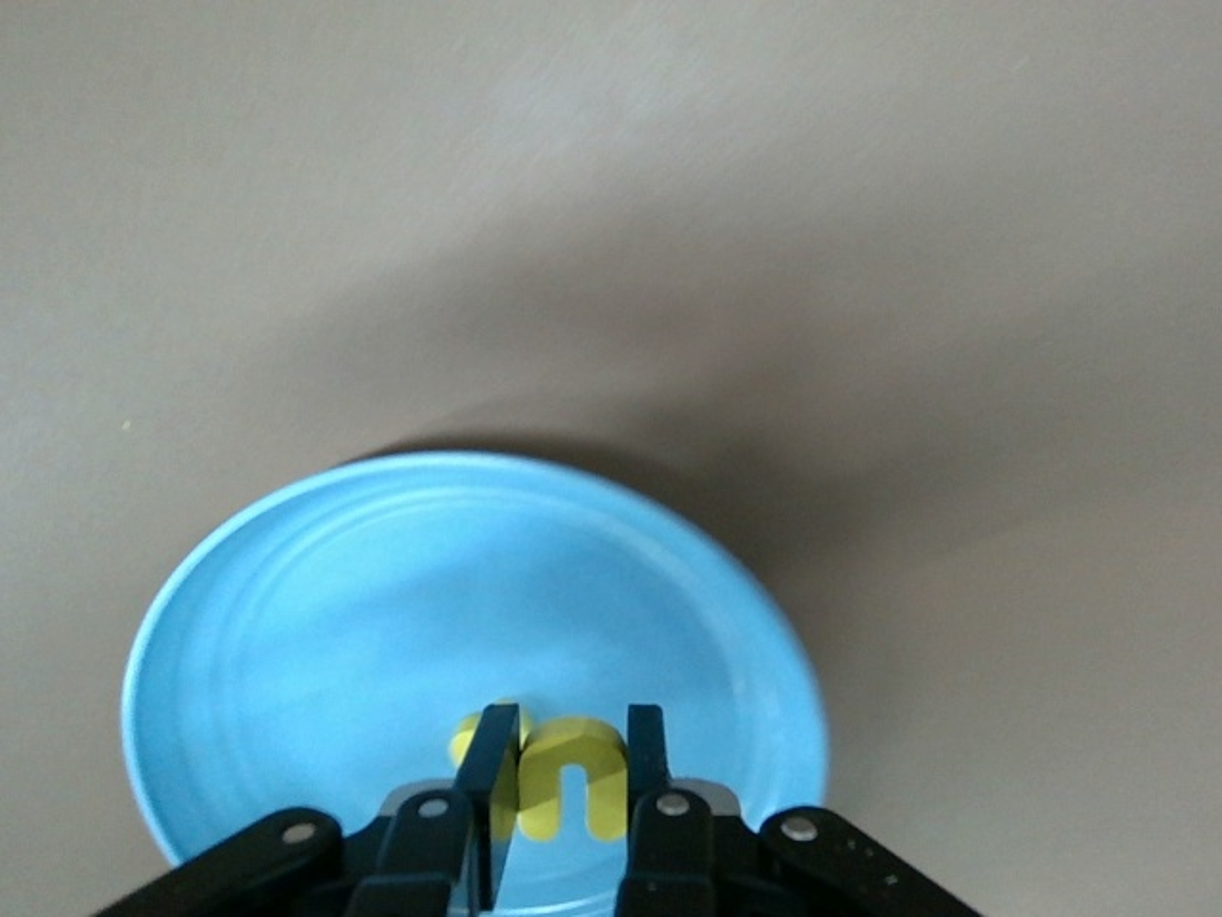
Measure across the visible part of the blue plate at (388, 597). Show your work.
Physical size ≈ 17.5 cm
Edges: (128, 669), (786, 625)
Apparent size = sqrt((786 - 128)^2 + (669 - 625)^2) = 659 px
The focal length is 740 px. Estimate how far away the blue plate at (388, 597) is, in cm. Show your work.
Distance from the camera = focal length * physical size / apparent size = 740 * 17.5 / 659 = 19.7 cm
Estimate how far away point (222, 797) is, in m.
0.22
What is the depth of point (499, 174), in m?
0.18
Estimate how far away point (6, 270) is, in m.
0.19
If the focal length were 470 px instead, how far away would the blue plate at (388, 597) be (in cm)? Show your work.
Distance from the camera = focal length * physical size / apparent size = 470 * 17.5 / 659 = 12.5 cm
